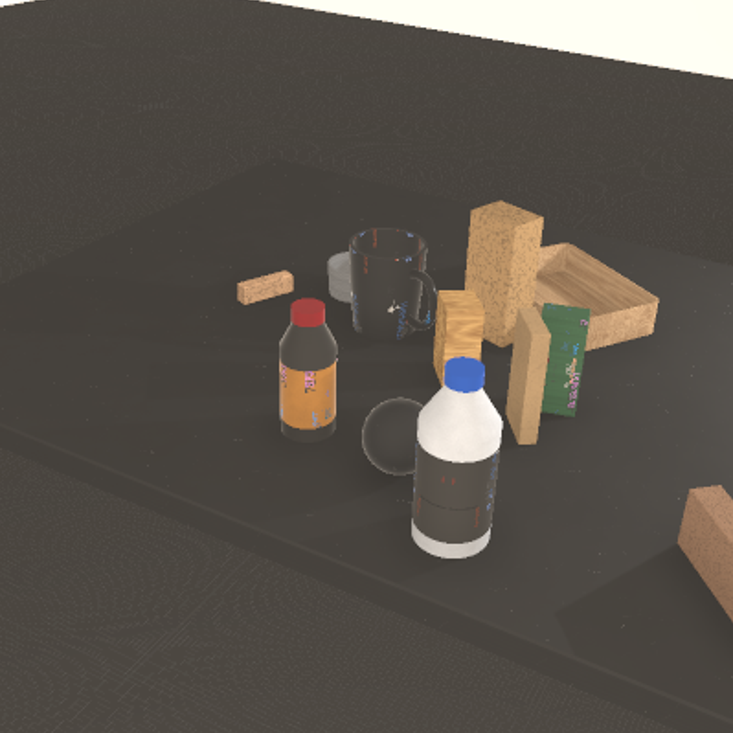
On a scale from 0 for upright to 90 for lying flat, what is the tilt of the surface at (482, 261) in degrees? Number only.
0

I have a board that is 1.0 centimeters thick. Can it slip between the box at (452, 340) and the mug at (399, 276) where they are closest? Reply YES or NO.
YES.

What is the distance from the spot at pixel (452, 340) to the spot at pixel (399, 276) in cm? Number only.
10.6

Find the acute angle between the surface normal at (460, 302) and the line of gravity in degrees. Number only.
1

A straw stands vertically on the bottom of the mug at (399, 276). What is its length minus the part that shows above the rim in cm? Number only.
9.7

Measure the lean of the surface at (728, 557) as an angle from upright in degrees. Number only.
1

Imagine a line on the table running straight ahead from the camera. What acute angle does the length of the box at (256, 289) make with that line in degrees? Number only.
53

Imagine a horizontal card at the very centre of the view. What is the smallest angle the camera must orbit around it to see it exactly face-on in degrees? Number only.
59

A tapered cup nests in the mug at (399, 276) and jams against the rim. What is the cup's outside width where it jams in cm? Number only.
7.6

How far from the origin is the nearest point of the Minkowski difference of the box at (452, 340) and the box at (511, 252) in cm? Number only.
5.2

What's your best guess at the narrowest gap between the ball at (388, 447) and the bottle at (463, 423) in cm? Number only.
2.9

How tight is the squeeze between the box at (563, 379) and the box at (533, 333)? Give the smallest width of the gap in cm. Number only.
0.9

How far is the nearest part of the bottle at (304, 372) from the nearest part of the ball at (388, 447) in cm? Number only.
4.4

